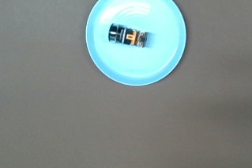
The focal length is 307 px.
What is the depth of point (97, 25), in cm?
57.2
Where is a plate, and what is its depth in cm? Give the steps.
Pixel: (163, 59)
Opposite edges: (85, 35), (186, 35)
Size in pixels = 186 − 85 = 101 px
Real size ≈ 18.7 cm
Distance = focal length × real size / size in pixels = 307 × 18.7 / 101 = 56.8 cm
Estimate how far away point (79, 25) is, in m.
0.583
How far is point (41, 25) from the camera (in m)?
0.585
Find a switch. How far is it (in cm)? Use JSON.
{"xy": [128, 36], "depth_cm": 55.0}
